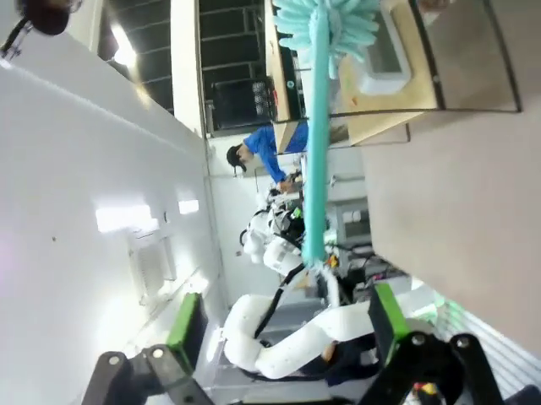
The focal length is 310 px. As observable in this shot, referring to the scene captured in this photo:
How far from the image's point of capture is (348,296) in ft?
8.349

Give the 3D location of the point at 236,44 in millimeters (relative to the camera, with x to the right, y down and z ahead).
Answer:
(-741, -3554, 5886)

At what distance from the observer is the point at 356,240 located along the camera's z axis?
237.2 cm

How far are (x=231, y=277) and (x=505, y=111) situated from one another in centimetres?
651.7

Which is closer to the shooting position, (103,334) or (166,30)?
(103,334)

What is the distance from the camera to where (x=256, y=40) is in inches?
232.74

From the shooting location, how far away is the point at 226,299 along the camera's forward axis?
21.310 feet

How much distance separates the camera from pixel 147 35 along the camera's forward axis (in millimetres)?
5493

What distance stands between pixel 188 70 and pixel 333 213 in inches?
191.99

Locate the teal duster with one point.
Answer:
[314,126]

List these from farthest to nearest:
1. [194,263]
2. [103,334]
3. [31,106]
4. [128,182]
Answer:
[194,263] → [128,182] → [103,334] → [31,106]

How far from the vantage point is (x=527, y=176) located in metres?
0.324

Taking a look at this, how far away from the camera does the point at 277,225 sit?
1.141m

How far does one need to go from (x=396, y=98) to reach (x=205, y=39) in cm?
663.2

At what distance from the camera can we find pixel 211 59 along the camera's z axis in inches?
231.62

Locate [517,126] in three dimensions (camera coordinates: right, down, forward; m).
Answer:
(0.359, -0.120, 0.325)

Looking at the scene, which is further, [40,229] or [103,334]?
[103,334]

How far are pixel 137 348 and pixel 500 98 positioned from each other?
9.692 feet
